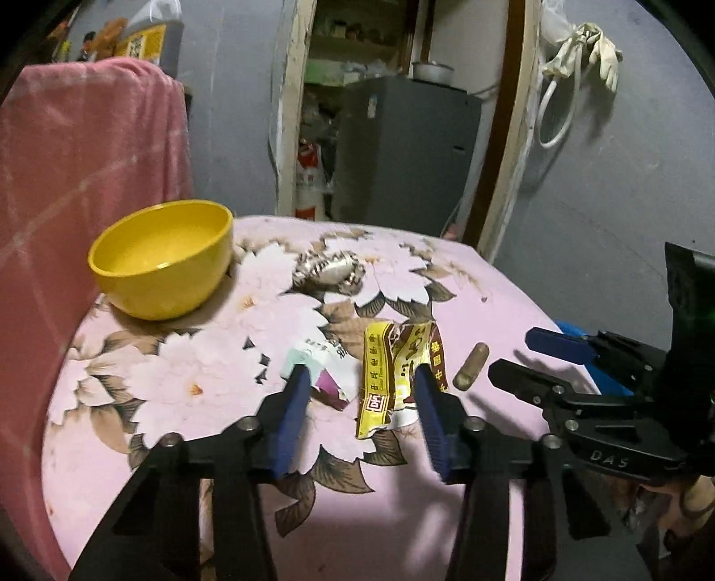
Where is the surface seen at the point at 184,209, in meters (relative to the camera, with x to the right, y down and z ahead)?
(-0.179, -0.095, 0.229)

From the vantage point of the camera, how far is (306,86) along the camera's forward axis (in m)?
1.264

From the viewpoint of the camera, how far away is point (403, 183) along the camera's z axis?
104.5cm

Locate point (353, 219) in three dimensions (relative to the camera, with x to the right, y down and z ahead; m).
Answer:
(-0.025, -0.381, 1.234)

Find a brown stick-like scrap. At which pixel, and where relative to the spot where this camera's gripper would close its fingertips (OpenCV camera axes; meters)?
(470,366), offset (0.080, 0.012, 0.052)

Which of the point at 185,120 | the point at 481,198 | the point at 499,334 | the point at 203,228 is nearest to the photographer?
the point at 499,334

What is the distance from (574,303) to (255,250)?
0.910 meters

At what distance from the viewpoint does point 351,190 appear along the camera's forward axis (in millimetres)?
1208

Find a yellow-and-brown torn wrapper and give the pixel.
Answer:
(395,377)

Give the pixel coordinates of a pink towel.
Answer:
(80, 178)

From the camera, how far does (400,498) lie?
0.111 metres

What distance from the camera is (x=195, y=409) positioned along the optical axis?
135 millimetres

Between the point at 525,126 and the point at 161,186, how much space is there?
38.51 inches

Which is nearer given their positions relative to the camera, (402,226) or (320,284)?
(320,284)

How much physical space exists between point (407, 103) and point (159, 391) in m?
1.108

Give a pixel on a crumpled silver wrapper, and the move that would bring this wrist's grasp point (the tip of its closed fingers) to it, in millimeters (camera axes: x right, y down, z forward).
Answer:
(330, 270), offset (-22, -60, 89)

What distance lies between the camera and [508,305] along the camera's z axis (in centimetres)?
24.2

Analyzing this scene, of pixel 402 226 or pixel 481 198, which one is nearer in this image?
pixel 481 198

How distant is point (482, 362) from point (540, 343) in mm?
49

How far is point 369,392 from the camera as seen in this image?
0.149 meters

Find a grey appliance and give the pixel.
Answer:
(402, 147)

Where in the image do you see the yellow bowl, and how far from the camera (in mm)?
(163, 257), 227 mm

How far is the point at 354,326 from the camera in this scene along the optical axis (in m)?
0.213
